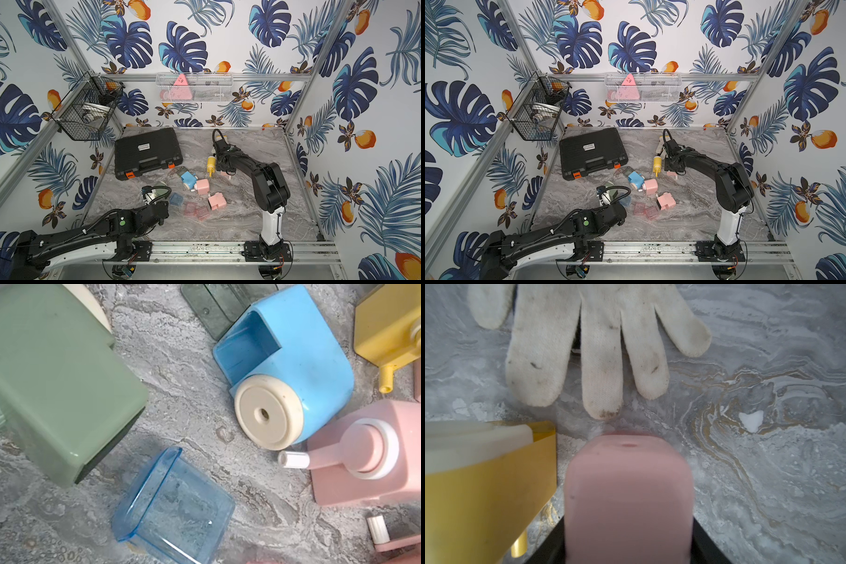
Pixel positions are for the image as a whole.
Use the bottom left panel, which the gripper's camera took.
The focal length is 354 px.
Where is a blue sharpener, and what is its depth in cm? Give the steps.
Position in the image: (289, 364)
Edge pixels: (246, 309), (316, 431)
Size in the image = sqrt((316 - 246)^2 + (431 - 309)^2) = 141 px
Real size: about 8.2 cm
Distance = focal length * real size / size in the image = 354 * 8.2 / 141 = 20.6 cm
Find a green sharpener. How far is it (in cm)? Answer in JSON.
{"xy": [43, 376], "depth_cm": 14.7}
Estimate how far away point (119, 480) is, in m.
0.21
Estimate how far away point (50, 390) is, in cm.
14.7
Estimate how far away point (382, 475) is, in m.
0.21
